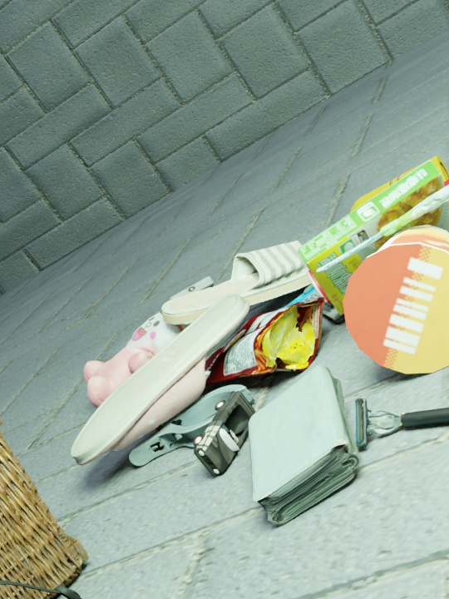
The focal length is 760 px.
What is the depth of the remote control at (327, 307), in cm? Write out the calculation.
Edges: (304, 292), (343, 322)
True span across the view ≈ 6.3 cm
Span in the image = sqrt((343 - 304)^2 + (322 - 292)^2) = 49 px
Distance = focal length * true span / span in the image = 760 * 6.3 / 49 = 97.7 cm
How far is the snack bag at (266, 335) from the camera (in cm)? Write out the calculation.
Edges: (208, 360), (321, 334)
True span across the view ≈ 14.3 cm
Span in the image = sqrt((321 - 208)^2 + (360 - 334)^2) = 116 px
Distance = focal length * true span / span in the image = 760 * 14.3 / 116 = 93.7 cm
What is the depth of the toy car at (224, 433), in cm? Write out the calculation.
Edges: (248, 400), (203, 465)
True span across the view ≈ 8.1 cm
Span in the image = sqrt((248 - 203)^2 + (465 - 400)^2) = 79 px
Distance = focal length * true span / span in the image = 760 * 8.1 / 79 = 77.9 cm
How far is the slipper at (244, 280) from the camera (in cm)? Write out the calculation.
Edges: (160, 311), (307, 266)
True span across the view ≈ 21.8 cm
Span in the image = sqrt((307 - 160)^2 + (311 - 266)^2) = 154 px
Distance = focal length * true span / span in the image = 760 * 21.8 / 154 = 107.6 cm
